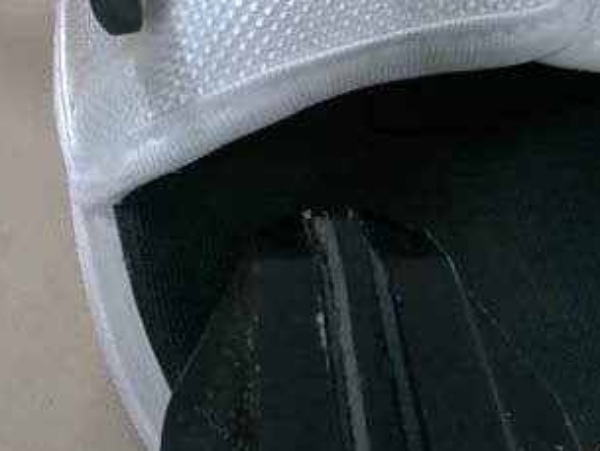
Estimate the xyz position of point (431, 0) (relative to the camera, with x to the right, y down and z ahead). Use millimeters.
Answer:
(15, -26, 88)

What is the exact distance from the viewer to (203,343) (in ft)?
0.236

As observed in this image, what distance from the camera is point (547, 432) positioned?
0.207 feet

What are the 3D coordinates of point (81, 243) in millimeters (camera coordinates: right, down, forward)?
(-27, 2, 93)

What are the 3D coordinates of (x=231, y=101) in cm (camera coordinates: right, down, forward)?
(-0.8, -1.3, 8.2)

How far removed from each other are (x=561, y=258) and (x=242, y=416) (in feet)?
0.212

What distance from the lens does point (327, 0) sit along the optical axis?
0.085 meters

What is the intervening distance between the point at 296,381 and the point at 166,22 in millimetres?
45

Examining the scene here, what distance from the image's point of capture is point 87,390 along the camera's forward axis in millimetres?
104

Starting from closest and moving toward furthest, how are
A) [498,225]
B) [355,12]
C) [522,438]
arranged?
[522,438], [355,12], [498,225]

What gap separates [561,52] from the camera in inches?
4.13

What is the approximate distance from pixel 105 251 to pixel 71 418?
2.7 cm

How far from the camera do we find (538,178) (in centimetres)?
11.3

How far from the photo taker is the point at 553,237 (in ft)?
0.363

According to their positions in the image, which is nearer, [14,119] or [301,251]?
[301,251]

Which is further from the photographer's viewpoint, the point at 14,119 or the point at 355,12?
the point at 14,119

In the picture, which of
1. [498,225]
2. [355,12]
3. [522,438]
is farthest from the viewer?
[498,225]

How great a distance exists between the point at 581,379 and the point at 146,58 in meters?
0.070

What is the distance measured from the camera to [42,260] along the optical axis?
10.7cm

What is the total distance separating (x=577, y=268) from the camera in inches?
4.34

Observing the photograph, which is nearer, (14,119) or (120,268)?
(120,268)
